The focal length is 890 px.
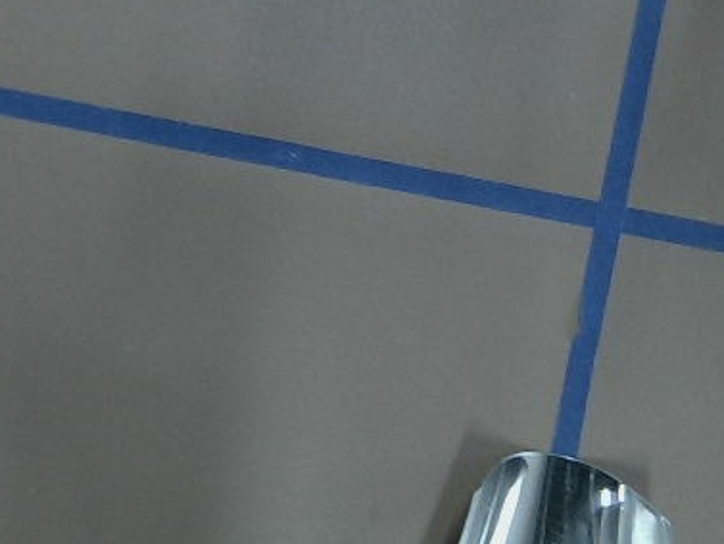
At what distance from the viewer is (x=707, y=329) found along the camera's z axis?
1.096 feet

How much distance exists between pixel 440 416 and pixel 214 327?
0.292 ft

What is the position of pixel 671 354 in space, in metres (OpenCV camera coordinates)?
(0.114, 0.031, 0.333)

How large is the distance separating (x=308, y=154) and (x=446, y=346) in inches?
3.42

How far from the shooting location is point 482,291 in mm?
329

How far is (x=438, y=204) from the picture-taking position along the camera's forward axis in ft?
1.08

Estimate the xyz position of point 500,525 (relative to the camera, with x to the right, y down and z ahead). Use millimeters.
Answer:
(48, 88, 309)

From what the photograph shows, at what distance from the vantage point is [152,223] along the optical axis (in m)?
0.32

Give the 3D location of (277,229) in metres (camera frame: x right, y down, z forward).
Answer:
(-0.031, -0.015, 0.324)

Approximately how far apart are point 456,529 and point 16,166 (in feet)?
0.68

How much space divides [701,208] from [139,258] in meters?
0.21

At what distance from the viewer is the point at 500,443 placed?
1.075 ft

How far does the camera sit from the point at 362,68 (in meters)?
0.33

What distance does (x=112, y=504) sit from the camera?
1.040 ft

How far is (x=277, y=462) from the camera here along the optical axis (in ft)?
1.06

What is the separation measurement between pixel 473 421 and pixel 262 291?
91 mm

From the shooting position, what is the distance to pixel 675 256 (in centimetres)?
33.4

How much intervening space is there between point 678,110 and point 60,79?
227mm
